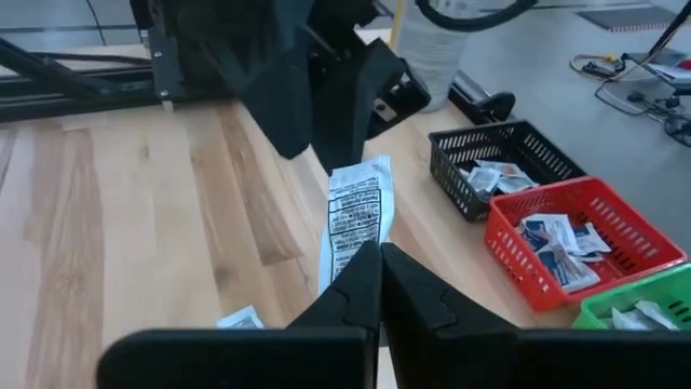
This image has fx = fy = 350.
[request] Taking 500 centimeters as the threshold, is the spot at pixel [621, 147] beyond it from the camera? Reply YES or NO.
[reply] NO.
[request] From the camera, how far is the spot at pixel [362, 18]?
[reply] 18.5 centimeters.
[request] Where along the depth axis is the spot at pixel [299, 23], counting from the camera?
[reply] 13.7 centimeters.
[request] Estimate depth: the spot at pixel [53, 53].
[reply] 51.3 centimeters.
